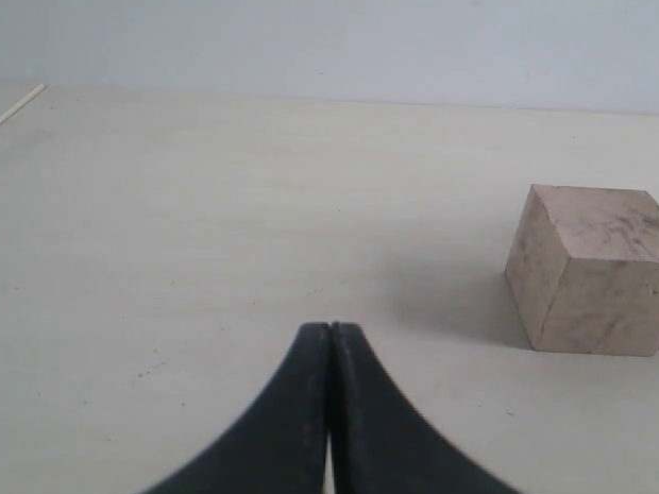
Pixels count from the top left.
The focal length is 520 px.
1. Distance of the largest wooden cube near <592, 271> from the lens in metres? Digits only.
0.294
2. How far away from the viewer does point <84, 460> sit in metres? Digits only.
0.279
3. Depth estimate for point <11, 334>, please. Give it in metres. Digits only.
0.345
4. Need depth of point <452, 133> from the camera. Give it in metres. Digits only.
0.590
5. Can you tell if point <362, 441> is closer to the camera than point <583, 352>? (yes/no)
Yes
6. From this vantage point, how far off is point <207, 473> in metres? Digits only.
0.064
